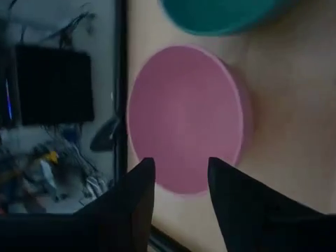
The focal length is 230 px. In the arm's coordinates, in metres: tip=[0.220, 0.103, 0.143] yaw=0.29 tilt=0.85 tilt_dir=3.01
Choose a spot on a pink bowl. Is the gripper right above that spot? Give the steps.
Pink bowl: pixel (183, 115)
Spot straight below the gripper: (291, 143)
Gap right in the picture ≈ -0.118 m
Gap up in the picture ≈ 0.029 m
Picture right, in the arm's axes = (cos(yaw), sin(yaw)) = (cos(0.29), sin(0.29)) = (0.958, 0.286)
Picture up, in the arm's axes = (-sin(yaw), cos(yaw)) = (-0.286, 0.958)
Move = gap right × picture right + gap up × picture up = -0.118 × (0.958, 0.286) + 0.029 × (-0.286, 0.958) = (-0.121, -0.006) m
Target = tip + move = (0.220, 0.103) + (-0.121, -0.006) = (0.099, 0.097) m
Length of the move = √((-0.121)² + (-0.006)²) = 0.121 m
Lined up (within 0.02 m)? 0.121 ≥ 0.02, so no
